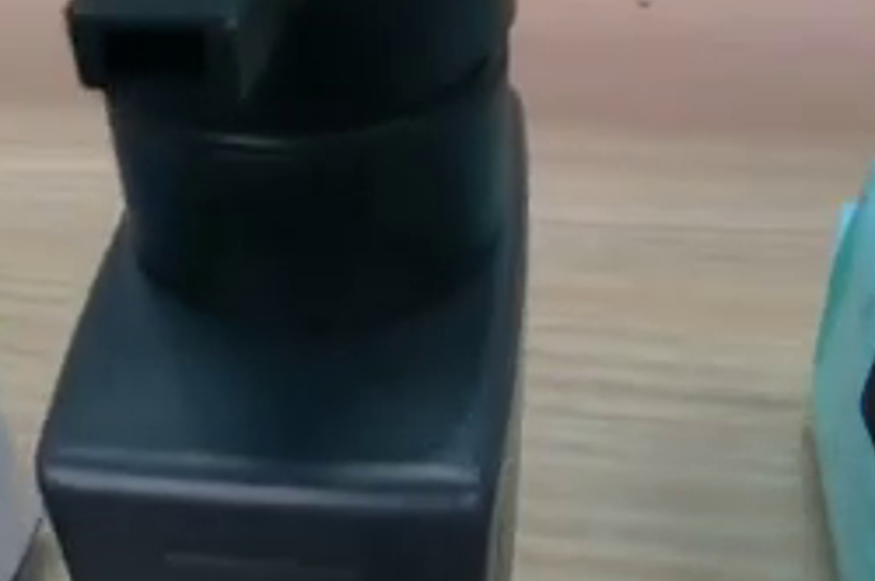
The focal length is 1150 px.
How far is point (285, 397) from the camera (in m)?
0.091
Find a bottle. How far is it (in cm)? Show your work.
Location: (278, 432)
Endpoints: (59, 391), (517, 401)
Apparent size = √((517 − 59)² + (401 − 391)²) = 458 px
Actual size ≈ 3.7 cm
Distance = focal length × actual size / apparent size = 1150 × 3.7 / 458 = 9.3 cm
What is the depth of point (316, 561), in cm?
9.1
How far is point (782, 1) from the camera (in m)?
0.357
